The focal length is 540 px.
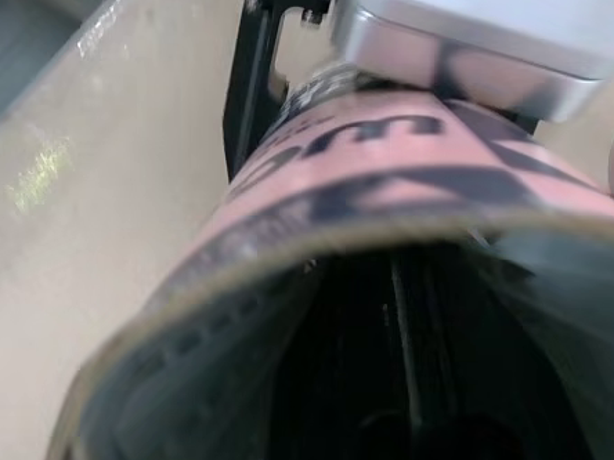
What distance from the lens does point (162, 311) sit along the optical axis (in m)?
0.050

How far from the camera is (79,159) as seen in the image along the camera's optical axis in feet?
0.600

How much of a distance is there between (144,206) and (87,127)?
3.3cm

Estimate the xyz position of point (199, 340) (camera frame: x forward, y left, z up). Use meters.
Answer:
(0.056, 0.011, -0.011)

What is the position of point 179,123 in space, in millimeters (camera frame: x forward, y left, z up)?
(189, 44, 37)

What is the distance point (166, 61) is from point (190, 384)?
158 mm

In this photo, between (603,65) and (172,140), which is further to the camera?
(172,140)

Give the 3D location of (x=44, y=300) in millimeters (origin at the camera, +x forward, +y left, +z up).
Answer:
(178, 83, -22)

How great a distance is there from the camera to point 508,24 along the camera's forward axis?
5.9cm

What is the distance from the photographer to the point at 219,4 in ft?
0.640

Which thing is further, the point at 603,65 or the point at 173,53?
the point at 173,53

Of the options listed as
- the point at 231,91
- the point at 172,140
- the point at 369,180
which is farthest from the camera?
the point at 172,140

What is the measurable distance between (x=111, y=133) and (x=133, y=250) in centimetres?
4.1

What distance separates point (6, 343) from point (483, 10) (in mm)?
173

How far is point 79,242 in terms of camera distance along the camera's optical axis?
0.181m

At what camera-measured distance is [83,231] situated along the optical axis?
0.181 metres

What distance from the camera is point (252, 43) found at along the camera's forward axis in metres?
0.137

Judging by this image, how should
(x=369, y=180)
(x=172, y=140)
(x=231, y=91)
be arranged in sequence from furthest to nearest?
(x=172, y=140)
(x=231, y=91)
(x=369, y=180)

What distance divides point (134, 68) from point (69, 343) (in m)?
0.094

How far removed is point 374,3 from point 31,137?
0.155 m

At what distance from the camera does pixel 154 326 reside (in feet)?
0.162

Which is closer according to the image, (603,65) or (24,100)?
(603,65)

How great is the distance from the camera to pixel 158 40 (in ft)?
0.626
